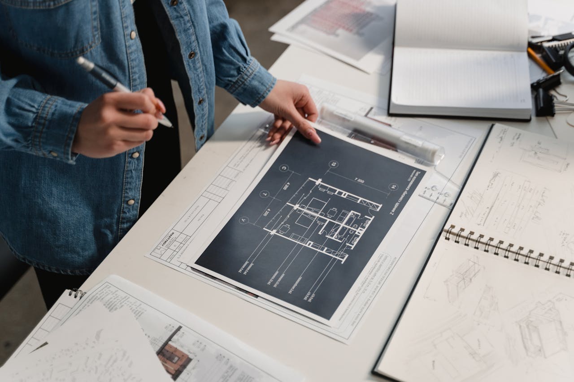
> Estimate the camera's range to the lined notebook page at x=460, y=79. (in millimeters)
The lined notebook page at x=460, y=79 lies at roughly 1250 millimeters from the camera.
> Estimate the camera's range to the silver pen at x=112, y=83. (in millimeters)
The silver pen at x=112, y=83 lies at roughly 976 millimeters from the camera.
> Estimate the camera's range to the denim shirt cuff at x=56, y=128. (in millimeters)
The denim shirt cuff at x=56, y=128 lies at roughly 970 millimeters from the camera.
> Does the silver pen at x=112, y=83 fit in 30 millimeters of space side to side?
yes
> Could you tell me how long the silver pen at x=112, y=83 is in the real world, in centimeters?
Judging from the image, the silver pen at x=112, y=83 is about 13.3 centimeters long.
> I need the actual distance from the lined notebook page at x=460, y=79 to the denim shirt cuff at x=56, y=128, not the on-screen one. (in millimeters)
distance from the lined notebook page at x=460, y=79 to the denim shirt cuff at x=56, y=128 is roughly 599 millimeters
